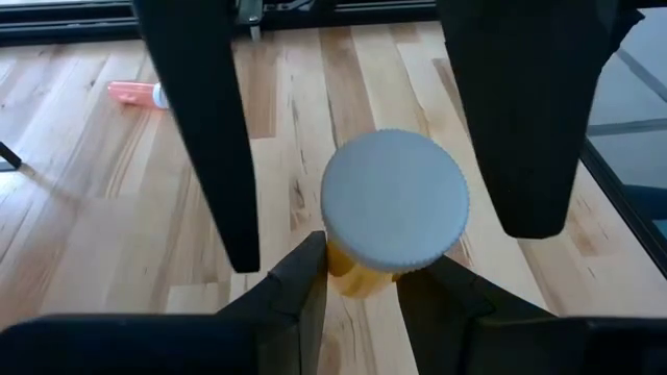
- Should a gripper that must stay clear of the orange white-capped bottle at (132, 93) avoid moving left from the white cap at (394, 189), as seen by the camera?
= yes
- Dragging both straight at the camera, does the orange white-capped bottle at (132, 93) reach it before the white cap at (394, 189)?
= no
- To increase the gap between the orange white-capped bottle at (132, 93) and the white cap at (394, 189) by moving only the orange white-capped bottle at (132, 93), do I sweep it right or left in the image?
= left
